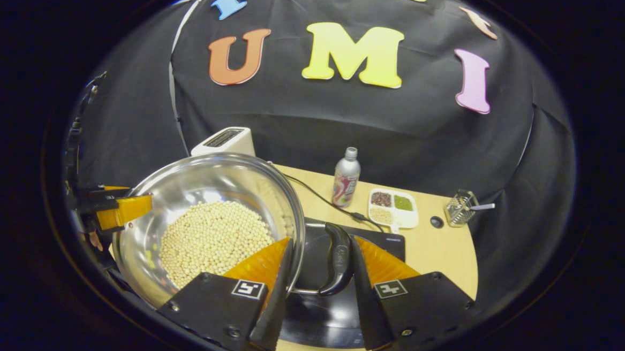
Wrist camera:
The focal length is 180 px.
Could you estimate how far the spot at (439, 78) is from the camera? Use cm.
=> About 38.7 cm.
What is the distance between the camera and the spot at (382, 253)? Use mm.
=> I'd estimate 104 mm.
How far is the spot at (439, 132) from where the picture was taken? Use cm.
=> Somewhere near 50.3 cm.
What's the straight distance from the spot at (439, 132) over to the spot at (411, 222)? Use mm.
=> My estimate is 401 mm.
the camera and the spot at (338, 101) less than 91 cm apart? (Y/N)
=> Y
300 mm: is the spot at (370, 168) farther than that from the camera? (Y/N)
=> Y
